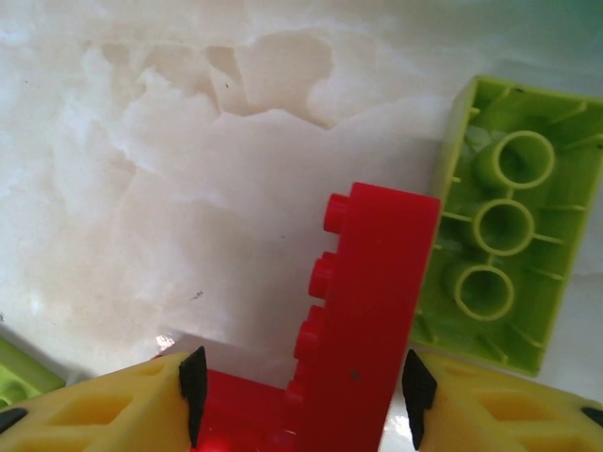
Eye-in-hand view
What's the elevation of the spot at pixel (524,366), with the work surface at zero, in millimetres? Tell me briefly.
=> Relative to the work surface, the height of the spot at pixel (524,366) is 17 mm.
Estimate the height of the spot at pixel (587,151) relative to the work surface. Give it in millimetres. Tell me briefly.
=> The spot at pixel (587,151) is 18 mm above the work surface.
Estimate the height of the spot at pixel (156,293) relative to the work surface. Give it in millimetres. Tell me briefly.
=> The spot at pixel (156,293) is 0 mm above the work surface.
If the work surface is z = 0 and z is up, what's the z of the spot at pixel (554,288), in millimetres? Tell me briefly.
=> Relative to the work surface, the height of the spot at pixel (554,288) is 19 mm.
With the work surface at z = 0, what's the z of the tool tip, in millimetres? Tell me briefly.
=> The tool tip's height over the work surface is 22 mm.
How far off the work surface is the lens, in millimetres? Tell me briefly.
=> The camera is 113 mm above the work surface.
